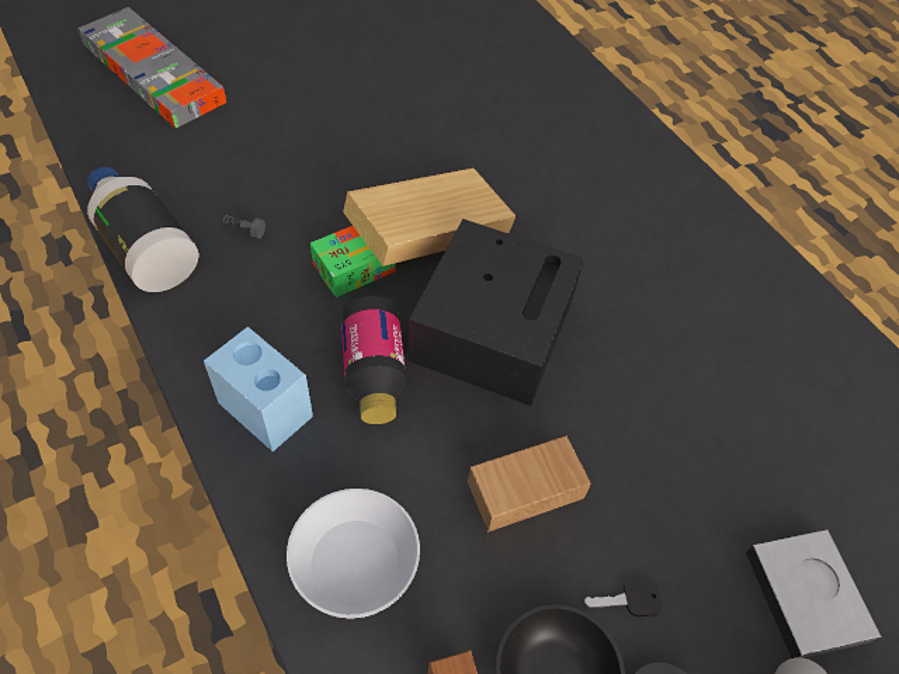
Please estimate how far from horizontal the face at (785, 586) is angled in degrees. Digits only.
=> 0
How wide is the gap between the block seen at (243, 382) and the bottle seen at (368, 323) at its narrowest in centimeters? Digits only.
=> 3.3
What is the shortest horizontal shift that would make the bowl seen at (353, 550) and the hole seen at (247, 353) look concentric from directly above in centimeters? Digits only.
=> 17.8
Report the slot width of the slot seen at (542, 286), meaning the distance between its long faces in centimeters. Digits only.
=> 1.5
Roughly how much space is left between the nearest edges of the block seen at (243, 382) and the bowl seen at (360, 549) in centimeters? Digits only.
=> 7.3
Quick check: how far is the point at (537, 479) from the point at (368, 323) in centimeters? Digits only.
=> 19.6
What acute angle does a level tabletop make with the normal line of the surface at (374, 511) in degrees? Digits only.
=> 34
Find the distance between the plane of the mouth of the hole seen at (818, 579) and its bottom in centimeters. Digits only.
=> 0.3
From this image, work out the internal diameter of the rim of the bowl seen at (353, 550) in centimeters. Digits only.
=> 9.6
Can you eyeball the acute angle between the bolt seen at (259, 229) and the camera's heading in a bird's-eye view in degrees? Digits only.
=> 76
